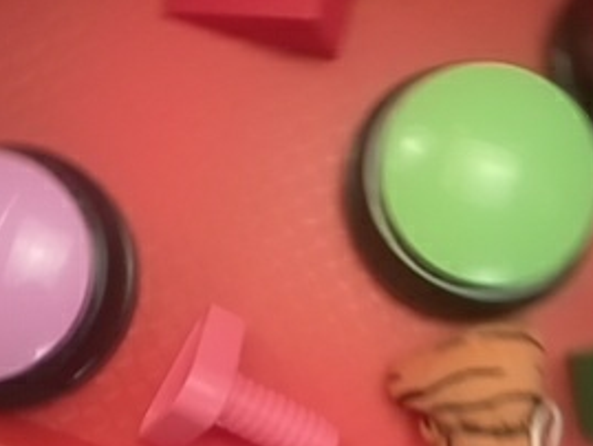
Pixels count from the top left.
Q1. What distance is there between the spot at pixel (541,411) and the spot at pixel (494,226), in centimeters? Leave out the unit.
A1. 5.8

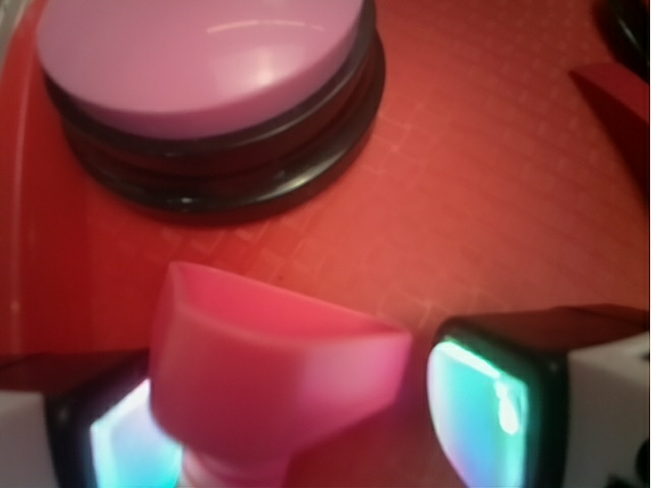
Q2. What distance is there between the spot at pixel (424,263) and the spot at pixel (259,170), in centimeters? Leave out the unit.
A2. 4.3

